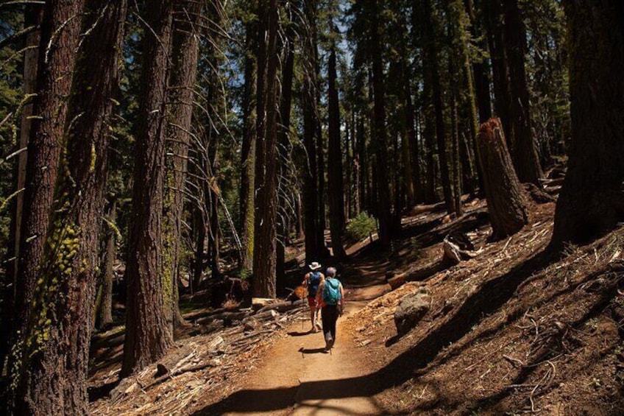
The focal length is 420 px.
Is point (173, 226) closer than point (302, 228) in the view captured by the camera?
Yes

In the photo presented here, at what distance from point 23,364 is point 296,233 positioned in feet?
118

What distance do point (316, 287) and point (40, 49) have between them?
686cm

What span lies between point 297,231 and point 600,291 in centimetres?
3558

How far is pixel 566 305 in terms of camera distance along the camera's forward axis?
15.1 ft

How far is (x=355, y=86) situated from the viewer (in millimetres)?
22172

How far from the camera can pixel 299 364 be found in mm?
7641

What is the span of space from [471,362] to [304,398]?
8.10 feet

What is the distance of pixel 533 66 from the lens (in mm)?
21844

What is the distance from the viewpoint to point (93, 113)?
495 cm

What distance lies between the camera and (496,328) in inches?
209

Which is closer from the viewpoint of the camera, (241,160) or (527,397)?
(527,397)

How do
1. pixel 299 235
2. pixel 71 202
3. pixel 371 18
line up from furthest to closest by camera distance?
pixel 299 235 > pixel 371 18 > pixel 71 202

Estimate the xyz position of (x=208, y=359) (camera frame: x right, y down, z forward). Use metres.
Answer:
(-2.06, 3.03, 8.41)

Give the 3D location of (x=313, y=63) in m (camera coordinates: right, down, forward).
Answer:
(0.05, -5.96, 17.41)

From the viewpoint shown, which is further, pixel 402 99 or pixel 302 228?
pixel 302 228

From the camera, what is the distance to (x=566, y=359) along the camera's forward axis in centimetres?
398

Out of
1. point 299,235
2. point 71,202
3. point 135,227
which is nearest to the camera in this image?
point 71,202

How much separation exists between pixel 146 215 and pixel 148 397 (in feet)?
10.5

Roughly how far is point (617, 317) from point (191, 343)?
7803 millimetres

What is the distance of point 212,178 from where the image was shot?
773 cm

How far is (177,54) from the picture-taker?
9.10 metres

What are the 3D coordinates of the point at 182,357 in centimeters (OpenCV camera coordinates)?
(-253, 291, 820)
